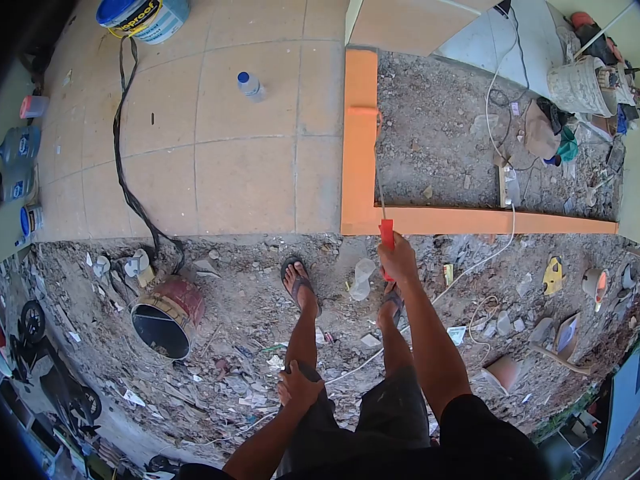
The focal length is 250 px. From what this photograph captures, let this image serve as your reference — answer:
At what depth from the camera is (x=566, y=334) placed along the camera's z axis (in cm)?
111.7

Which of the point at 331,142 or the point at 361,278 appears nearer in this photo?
the point at 331,142

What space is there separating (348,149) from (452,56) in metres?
0.64

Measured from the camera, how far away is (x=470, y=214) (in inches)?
39.48

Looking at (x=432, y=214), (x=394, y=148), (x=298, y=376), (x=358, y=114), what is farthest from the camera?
(x=432, y=214)

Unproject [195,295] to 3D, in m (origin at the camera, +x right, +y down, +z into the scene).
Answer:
(-0.563, 0.243, 0.984)

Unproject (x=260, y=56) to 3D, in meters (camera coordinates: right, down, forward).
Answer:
(-0.252, -0.706, 0.741)

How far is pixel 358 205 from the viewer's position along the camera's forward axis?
2.886 feet

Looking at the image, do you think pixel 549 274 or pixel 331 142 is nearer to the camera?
pixel 331 142

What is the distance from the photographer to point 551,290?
3.588ft

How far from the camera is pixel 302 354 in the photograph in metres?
0.69

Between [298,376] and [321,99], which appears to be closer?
[298,376]

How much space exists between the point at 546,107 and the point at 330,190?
1.25 m

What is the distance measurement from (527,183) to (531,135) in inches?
10.93

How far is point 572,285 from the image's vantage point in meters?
1.09

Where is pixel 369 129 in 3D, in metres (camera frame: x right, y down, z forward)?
(0.165, -0.385, 0.782)

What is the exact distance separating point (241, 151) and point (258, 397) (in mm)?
1390

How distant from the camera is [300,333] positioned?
770 millimetres

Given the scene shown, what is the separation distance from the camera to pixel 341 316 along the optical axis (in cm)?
111.0

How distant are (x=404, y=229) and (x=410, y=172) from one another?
25.4 centimetres

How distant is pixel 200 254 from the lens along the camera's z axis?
3.219ft

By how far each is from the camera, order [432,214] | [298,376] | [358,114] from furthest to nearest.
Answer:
1. [432,214]
2. [358,114]
3. [298,376]

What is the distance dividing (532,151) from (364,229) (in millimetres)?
1063
